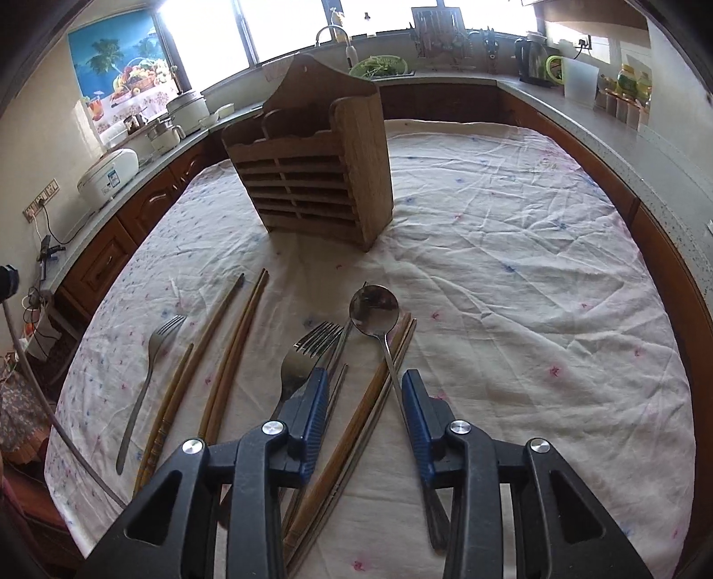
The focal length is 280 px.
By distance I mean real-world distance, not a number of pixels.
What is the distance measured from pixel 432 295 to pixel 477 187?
0.180 metres

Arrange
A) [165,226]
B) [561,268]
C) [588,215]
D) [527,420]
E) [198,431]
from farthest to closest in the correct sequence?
[165,226], [588,215], [561,268], [198,431], [527,420]

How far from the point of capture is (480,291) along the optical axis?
19.9 cm

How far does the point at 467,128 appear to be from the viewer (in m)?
0.386

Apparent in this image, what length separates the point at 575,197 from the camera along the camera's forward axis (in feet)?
0.814

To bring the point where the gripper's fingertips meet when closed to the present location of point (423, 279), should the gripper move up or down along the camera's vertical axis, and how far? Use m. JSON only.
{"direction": "up", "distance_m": 0.058}

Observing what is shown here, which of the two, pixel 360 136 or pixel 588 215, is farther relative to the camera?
pixel 588 215

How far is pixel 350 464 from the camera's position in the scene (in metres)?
0.143

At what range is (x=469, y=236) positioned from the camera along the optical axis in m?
0.238

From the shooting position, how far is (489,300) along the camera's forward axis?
193mm

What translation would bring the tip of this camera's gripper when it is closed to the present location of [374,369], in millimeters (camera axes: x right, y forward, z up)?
(7, 50, -6)

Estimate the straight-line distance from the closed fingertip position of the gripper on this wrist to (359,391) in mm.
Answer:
47

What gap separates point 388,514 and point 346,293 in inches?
6.55

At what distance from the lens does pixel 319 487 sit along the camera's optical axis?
13.3cm

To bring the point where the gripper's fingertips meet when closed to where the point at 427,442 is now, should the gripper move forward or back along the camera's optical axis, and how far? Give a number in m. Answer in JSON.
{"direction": "back", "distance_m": 0.053}

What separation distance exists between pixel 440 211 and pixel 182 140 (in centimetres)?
168.8

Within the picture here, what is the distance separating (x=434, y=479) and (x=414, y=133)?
49.5 cm

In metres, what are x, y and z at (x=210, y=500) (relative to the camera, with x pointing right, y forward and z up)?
(-0.045, 0.056, -0.057)

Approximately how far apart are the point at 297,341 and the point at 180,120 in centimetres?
185.1

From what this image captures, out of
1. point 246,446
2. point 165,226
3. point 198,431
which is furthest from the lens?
point 165,226

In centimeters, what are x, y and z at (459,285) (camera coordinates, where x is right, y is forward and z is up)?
(7.7, 20.7, 1.6)

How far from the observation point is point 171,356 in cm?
21.8

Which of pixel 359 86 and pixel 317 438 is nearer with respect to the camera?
pixel 317 438

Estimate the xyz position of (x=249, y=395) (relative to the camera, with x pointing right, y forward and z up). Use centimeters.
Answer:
(-8.3, 18.3, -6.6)

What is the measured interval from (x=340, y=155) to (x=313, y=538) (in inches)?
10.06

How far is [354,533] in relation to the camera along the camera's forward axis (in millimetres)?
115

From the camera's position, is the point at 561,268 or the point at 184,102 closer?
the point at 561,268
